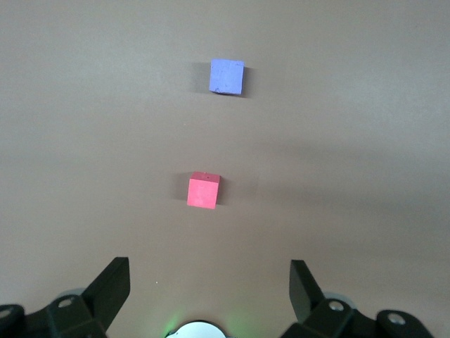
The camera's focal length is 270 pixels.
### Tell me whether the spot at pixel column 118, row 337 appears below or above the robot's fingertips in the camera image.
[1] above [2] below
2

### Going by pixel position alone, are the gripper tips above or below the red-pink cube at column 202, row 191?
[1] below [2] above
1

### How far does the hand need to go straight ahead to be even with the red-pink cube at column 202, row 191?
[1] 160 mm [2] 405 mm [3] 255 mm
2

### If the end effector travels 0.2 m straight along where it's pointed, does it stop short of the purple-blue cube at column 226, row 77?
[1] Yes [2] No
1

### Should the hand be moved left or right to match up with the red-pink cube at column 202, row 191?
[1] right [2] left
2

